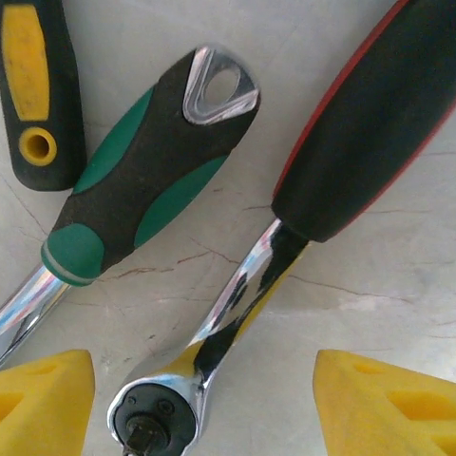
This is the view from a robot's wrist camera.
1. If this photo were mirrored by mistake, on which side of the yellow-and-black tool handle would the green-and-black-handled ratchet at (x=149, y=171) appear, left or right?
left
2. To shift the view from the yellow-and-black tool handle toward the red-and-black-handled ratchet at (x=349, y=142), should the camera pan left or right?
right
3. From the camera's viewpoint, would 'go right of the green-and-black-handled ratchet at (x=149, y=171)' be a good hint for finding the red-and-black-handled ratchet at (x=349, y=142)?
yes
